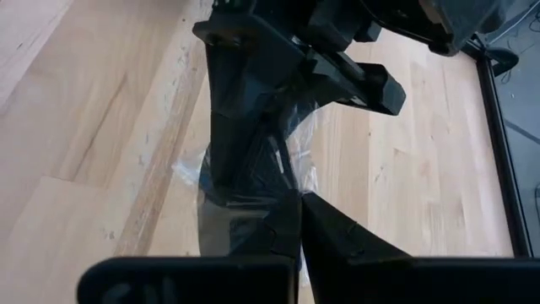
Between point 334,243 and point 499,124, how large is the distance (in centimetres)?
62.5

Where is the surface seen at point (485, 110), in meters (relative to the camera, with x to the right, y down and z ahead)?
(0.433, -0.089, 0.548)

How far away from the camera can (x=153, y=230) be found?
9.18 inches

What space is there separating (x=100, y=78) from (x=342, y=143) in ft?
0.916

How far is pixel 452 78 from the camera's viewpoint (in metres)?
0.533

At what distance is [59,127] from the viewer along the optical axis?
0.746 ft

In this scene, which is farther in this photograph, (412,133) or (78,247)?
(412,133)

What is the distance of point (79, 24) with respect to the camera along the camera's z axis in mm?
261

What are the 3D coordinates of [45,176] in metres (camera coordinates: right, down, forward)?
(-0.178, 0.018, 0.213)

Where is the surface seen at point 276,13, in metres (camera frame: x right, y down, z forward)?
(0.002, -0.056, 0.109)

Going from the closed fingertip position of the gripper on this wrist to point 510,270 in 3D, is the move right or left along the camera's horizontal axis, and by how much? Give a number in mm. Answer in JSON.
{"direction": "right", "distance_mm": 20}

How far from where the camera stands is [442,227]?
1.268 ft

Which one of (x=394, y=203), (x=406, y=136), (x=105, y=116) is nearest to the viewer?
(x=105, y=116)

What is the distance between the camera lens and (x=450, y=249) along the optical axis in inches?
14.91

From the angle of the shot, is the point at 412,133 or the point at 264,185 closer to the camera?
the point at 264,185

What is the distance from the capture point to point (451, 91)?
51.6cm

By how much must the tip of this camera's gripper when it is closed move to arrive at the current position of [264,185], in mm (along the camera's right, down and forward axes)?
(-14, -4, 21)

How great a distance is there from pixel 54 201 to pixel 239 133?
180mm

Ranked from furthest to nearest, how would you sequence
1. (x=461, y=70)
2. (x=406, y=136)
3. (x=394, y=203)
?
(x=461, y=70) > (x=406, y=136) > (x=394, y=203)

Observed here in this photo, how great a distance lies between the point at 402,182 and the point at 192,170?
0.938 ft

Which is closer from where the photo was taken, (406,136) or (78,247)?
(78,247)

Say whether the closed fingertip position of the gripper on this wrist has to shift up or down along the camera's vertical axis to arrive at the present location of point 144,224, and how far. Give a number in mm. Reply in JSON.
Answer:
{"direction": "down", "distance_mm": 41}

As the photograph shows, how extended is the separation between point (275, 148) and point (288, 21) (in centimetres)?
5.6

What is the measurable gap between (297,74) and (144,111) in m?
0.186

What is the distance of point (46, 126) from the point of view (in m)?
0.224

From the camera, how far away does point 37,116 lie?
0.223 m

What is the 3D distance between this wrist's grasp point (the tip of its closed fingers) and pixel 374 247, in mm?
50
